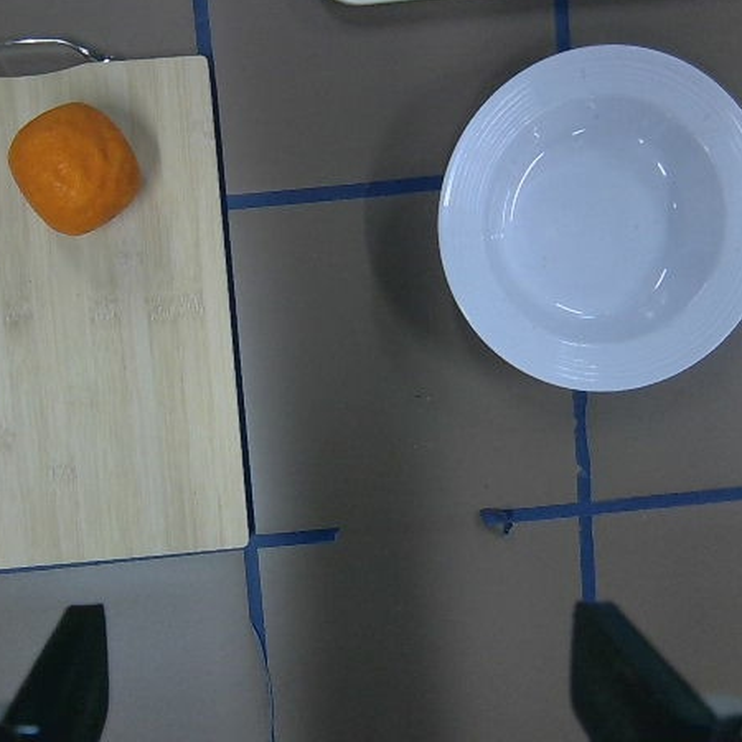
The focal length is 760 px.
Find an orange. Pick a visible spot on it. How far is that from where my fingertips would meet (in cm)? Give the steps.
Where the fingertips would meet: at (332, 623), depth ≈ 16.0 cm
Orange: at (73, 164), depth ≈ 43.1 cm
Ahead = object depth - fingertip depth = 43.1 - 16.0 = 27.1 cm
Right of the fingertips ≈ -12.5 cm
Down from the fingertips ≈ -16.2 cm
Straight-line distance = √(ahead² + right² + down²) = √(27.1² + (-12.5)² + (-16.2)²) = 34.0 cm
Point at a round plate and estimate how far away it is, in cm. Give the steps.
Position in the image: (607, 213)
Edge pixels: (606, 46), (606, 389)
Size in pixels = 389 - 46 = 343 px
Real size ≈ 22.0 cm
Depth = focal length · real size / size in pixels = 760 · 22.0 / 343 = 48.7 cm
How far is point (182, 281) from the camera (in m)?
0.511
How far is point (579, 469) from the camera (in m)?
0.544
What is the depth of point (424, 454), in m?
0.539
